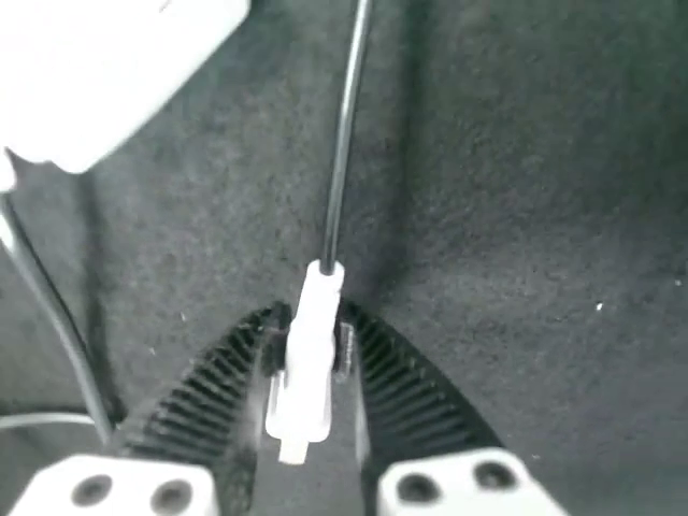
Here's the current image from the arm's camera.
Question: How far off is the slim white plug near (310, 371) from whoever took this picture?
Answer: Estimated at 0.115 meters.

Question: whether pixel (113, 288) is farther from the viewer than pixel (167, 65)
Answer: Yep

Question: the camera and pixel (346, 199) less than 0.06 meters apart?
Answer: Nope

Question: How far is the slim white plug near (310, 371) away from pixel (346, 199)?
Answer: Close to 0.042 meters.

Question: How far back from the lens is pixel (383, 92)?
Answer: Maybe 0.106 meters.

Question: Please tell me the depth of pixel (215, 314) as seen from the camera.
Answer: Looks like 0.138 meters.

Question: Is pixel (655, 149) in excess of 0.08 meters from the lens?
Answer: Yep

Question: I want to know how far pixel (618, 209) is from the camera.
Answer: The camera is 0.117 meters from pixel (618, 209).

